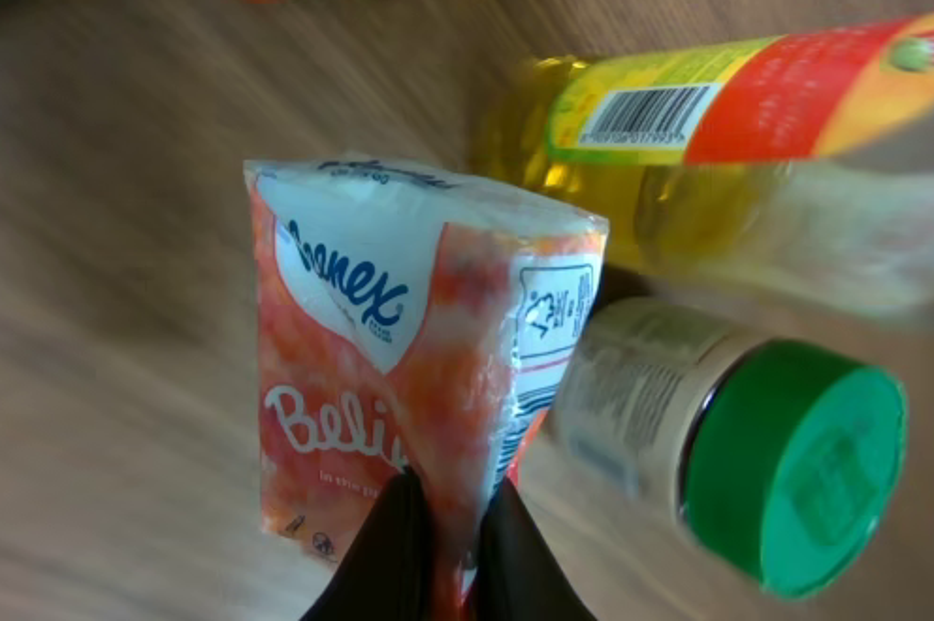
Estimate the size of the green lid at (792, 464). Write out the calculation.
True span ≈ 5.9 cm
Edges: (749, 574), (837, 354)
Span in pixels = sqrt((837 - 749)^2 + (574 - 354)^2) = 237 px
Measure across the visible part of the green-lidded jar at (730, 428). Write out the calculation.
True span ≈ 5.7 cm
Edges: (691, 534), (766, 335)
Span in pixels = sqrt((766 - 691)^2 + (534 - 335)^2) = 213 px
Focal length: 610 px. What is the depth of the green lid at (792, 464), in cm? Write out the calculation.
Distance from the camera = focal length * true span / span in pixels = 610 * 5.9 / 237 = 15.2 cm
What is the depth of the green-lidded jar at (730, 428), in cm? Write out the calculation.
Distance from the camera = focal length * true span / span in pixels = 610 * 5.7 / 213 = 16.3 cm
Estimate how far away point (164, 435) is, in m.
0.15
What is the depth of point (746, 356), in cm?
16.2
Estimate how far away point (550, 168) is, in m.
0.15
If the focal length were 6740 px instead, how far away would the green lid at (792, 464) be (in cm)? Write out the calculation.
Distance from the camera = focal length * true span / span in pixels = 6740 * 5.9 / 237 = 167.8 cm
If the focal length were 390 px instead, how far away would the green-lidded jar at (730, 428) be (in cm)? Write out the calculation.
Distance from the camera = focal length * true span / span in pixels = 390 * 5.7 / 213 = 10.4 cm
